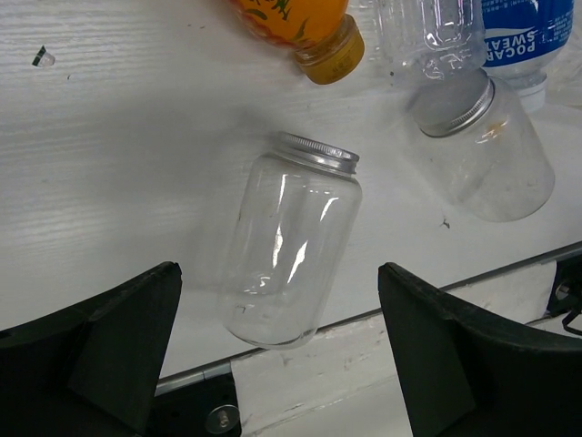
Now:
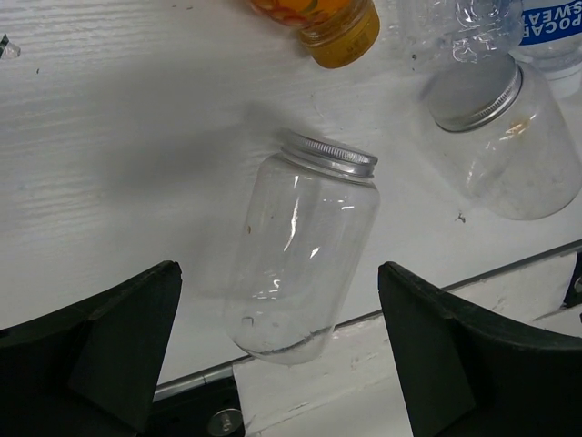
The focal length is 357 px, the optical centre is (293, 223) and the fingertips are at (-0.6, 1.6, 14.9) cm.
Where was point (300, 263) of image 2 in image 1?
[288, 257]
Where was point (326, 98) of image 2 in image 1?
[320, 109]
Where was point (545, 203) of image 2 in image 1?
[522, 205]
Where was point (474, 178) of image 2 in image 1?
[458, 182]
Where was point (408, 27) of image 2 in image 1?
[387, 49]
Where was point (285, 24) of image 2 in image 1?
[280, 47]
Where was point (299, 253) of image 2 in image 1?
[288, 247]
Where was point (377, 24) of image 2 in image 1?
[362, 46]
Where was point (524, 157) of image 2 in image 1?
[500, 162]
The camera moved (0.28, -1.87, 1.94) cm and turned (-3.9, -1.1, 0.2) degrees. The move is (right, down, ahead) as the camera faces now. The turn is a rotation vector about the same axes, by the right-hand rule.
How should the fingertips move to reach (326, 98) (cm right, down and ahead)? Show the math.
Same point in image 1: (320, 109)
Lens distortion: small
With the camera's turn undone = (320, 109) rotated by (3.9, 1.1, -0.2) degrees = (327, 81)
Parallax in y = 81 - 98 = -17 px
Pixels from centre = 81 - 223 = -142 px
Depth = (focal length · move down - pixels from centre · move ahead) / parallax = (357 · (-1.87) - (-142) · 1.94) / (-17) = (-667.59 - (-275.48)) / (-17) = -392.11 / (-17) = 23.1 cm
Right of the camera = (x - centre x) · depth / focal length = (326 - 293) · 23.1 / 357 = 2.1 cm
Down from the camera = (y - centre y) · depth / focal length = (98 - 223) · 23.1 / 357 = -8.1 cm
Offset = (right, down, depth) - fingertips = (2.1, -8.1, 23.1) - (-0.6, 1.6, 14.9) = (2.7, -9.7, 8.2) cm
Between the fingers? no
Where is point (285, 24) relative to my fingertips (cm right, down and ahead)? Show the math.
Same point in image 1: (280, 47)
Lens distortion: small
With the camera's turn undone = (280, 47) rotated by (3.9, 1.1, -0.2) degrees = (286, 16)
Parallax in y = 16 - 24 = -8 px, too small to triangulate
Estimated depth ≈ 16.9 cm
Right of the camera = (x - centre x) · depth / focal length = (285 - 293) · 16.9 / 357 = -0.4 cm
Down from the camera = (y - centre y) · depth / focal length = (24 - 223) · 16.9 / 357 = -9.4 cm
Offset = (right, down, depth) - fingertips = (-0.4, -9.4, 16.9) - (-0.6, 1.6, 14.9) = (0.2, -11.0, 2.0) cm
Between the fingers? no
